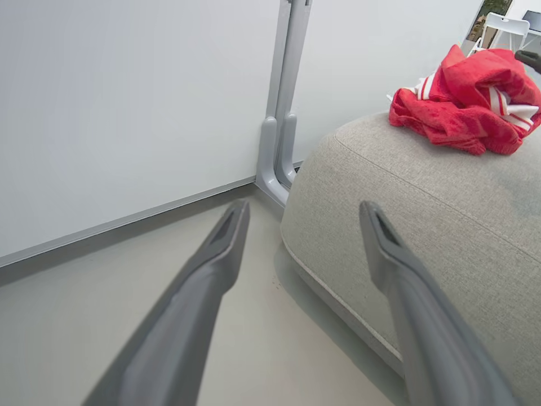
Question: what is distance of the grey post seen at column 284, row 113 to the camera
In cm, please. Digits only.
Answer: 69.4

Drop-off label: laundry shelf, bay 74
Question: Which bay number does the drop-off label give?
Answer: Bay 74

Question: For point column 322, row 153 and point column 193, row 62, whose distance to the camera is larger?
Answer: point column 193, row 62

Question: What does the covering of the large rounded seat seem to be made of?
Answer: It seems to be made of woven fabric.

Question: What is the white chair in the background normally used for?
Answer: It is normally used for sitting on.

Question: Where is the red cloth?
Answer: On top of the grey padded seat.

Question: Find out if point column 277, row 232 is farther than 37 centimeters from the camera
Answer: yep

